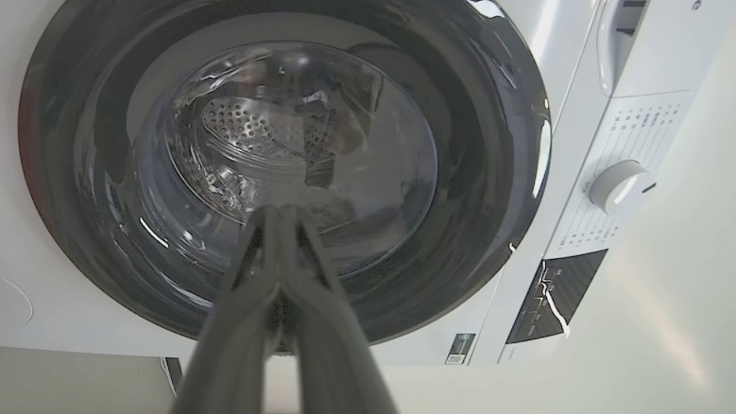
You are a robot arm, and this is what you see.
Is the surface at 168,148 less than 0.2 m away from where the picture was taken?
no
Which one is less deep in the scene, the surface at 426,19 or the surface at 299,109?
surface at 426,19
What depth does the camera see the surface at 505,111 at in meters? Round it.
0.46
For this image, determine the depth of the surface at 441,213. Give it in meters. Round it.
0.54
